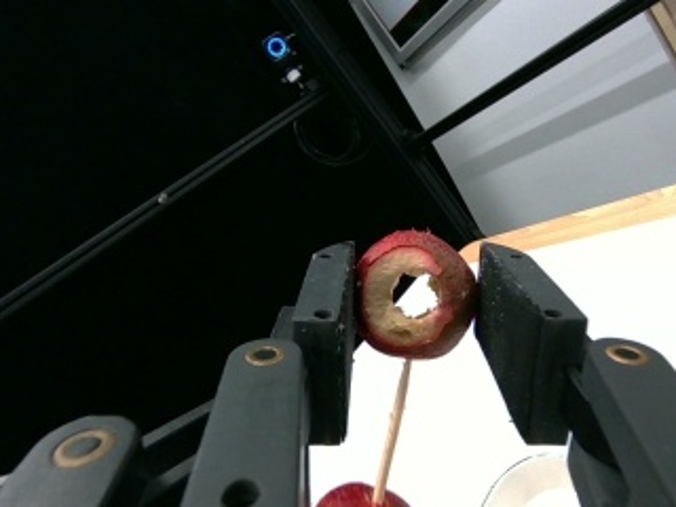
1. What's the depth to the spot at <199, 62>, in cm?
About 146.5 centimeters.
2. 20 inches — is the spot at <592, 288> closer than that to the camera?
Yes
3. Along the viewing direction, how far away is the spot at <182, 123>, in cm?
Looks like 142.0 centimeters.
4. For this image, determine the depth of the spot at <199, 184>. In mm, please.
The camera is 1415 millimeters from the spot at <199, 184>.
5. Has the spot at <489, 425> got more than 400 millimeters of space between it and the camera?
No
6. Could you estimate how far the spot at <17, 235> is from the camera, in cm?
119.5 centimeters from the camera.
